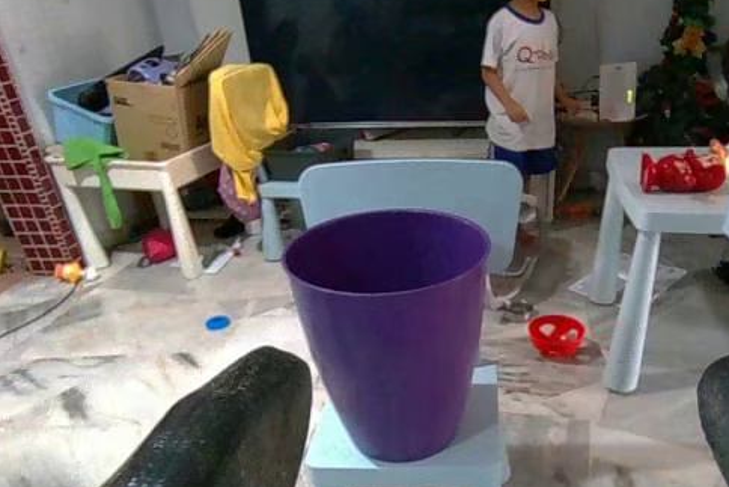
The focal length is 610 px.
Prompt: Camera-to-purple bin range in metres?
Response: Approximately 0.988 m

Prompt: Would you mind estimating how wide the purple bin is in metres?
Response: Approximately 0.242 m

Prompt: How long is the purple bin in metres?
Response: Approximately 0.375 m

